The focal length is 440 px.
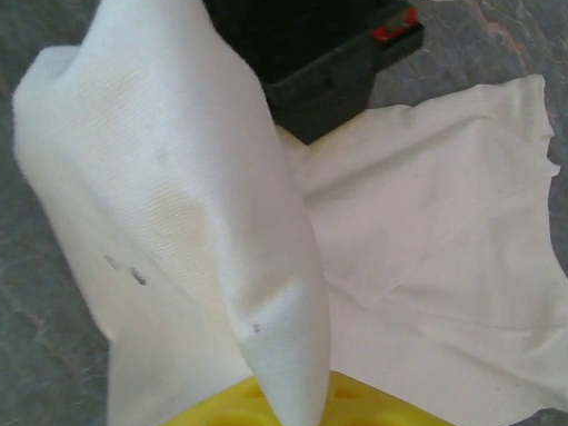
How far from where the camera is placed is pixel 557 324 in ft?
0.995

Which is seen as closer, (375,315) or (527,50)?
(375,315)

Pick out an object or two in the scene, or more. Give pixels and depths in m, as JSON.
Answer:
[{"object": "shirt", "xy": [436, 246], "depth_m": 0.279}]

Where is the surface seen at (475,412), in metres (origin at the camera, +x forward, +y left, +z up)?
(0.280, -0.129, -0.134)

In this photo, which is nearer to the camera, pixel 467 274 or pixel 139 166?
pixel 139 166

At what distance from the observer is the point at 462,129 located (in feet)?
0.951

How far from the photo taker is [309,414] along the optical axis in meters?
0.071

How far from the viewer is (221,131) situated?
67mm

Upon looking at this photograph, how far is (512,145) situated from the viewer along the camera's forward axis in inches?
11.87

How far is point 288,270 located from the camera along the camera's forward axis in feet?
0.230

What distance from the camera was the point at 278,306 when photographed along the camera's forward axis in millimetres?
67

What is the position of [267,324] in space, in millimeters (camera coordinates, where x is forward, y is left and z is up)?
(67, 3, -17)

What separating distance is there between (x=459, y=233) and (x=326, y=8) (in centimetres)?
18.3

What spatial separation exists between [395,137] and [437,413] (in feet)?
0.593

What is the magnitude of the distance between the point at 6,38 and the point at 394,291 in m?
0.249

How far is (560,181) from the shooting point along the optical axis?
313mm

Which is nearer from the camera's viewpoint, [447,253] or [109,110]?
[109,110]

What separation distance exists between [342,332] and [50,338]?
0.156 m
